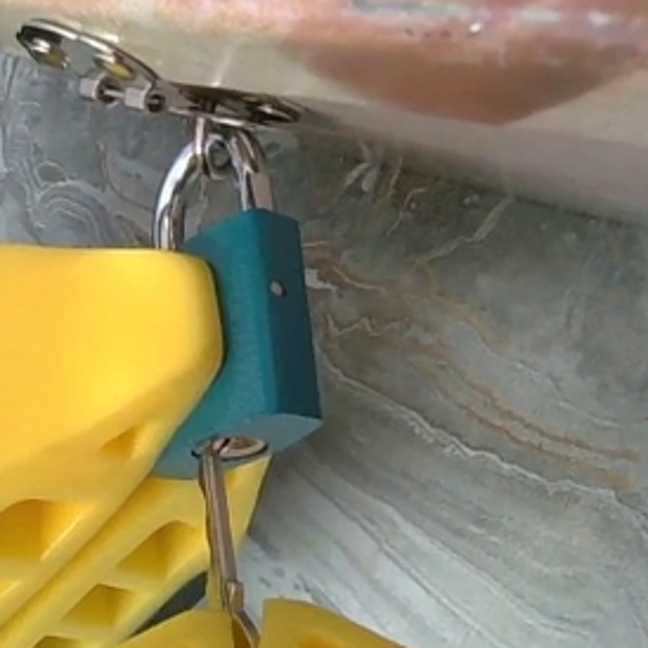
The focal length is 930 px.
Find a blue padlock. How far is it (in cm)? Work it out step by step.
Location: (258, 358)
Opposite edges: (237, 128), (237, 464)
Size in the image = 464 - 128 = 336 px
Real size ≈ 3.9 cm
Distance = focal length * real size / size in the image = 930 * 3.9 / 336 = 10.8 cm
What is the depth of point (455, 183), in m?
0.15
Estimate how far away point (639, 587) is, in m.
0.12
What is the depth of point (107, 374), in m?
0.10
